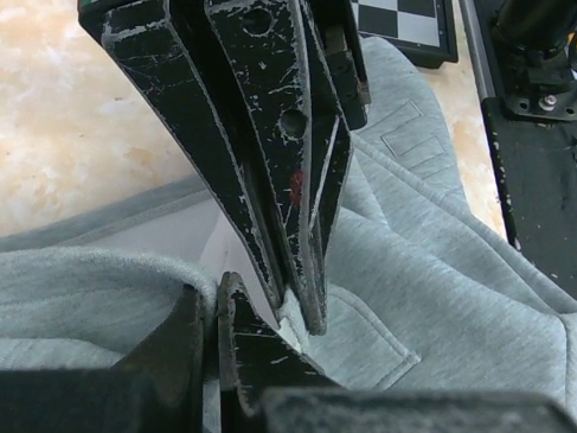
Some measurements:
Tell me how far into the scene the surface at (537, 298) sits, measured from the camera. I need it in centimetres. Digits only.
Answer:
31.7
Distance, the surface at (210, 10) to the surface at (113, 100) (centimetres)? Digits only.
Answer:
29.4
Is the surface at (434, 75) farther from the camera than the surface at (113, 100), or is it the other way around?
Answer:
surface at (434, 75)
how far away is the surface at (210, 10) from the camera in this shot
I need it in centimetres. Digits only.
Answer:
12.3
